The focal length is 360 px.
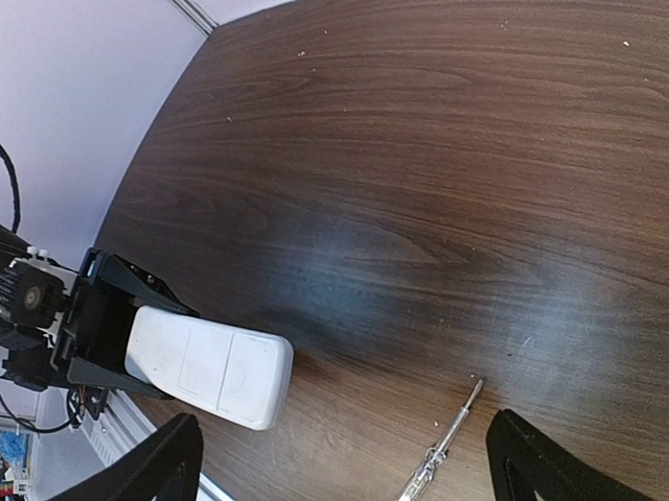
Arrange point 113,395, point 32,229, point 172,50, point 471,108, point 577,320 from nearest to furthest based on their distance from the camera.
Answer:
point 577,320 → point 471,108 → point 113,395 → point 32,229 → point 172,50

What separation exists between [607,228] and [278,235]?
291 mm

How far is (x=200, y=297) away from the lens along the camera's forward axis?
0.372m

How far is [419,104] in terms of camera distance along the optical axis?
0.323 meters

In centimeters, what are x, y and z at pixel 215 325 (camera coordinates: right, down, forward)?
(-7.4, 4.6, 19.9)

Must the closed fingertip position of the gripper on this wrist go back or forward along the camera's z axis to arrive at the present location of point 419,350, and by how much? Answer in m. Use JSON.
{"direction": "forward", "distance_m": 0.155}

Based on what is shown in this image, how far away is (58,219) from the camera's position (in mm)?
528

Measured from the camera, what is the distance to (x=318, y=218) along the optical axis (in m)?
0.331

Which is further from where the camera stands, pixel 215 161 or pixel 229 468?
pixel 215 161

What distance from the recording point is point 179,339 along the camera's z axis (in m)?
0.202

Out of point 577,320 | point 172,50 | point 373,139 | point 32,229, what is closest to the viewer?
point 577,320

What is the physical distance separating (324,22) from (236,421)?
0.525 metres

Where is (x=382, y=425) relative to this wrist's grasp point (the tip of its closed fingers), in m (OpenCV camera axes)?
(0.030, 0.076, 0.146)

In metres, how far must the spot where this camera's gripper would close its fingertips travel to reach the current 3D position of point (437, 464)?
0.165

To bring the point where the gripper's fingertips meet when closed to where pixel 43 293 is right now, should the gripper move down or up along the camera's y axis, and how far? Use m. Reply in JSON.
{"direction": "up", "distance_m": 0.026}

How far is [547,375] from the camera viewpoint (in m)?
0.199

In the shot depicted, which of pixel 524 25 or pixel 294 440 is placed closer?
pixel 294 440

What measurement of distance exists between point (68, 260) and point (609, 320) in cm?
80.2

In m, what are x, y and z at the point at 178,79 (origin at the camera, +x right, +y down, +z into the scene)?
(-0.370, -0.387, 0.694)

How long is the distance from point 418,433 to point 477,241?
0.148 m

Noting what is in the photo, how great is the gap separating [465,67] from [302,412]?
36.0 centimetres

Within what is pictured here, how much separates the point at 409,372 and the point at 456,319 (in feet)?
0.167

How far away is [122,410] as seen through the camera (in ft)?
1.241

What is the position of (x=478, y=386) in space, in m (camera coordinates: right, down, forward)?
(0.094, 0.094, 0.216)

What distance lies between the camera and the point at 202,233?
1.338 feet

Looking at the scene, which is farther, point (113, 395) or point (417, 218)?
point (113, 395)

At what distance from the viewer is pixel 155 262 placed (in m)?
0.440
